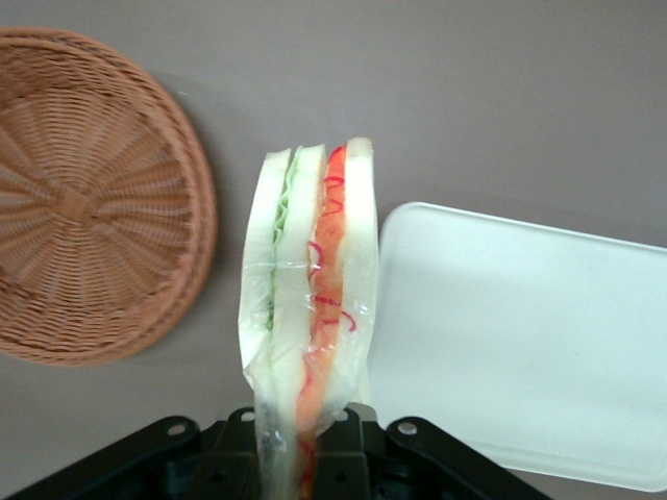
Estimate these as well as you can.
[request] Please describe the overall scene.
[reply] A black gripper holds a sandwich in clear wrapping above a plain grey surface. A round, reddish-brown wicker basket is on the left, and a white rectangular tray is on the right. Both the basket and the tray are empty.
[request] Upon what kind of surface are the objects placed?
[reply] A plain grey surface
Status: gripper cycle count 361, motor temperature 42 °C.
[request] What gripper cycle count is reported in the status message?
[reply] 361 cycles
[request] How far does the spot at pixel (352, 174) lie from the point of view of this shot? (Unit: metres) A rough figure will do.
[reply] 0.17 m
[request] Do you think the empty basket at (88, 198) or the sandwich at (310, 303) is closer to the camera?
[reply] the sandwich
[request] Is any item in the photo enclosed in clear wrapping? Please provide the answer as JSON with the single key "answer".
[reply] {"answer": "yes"}
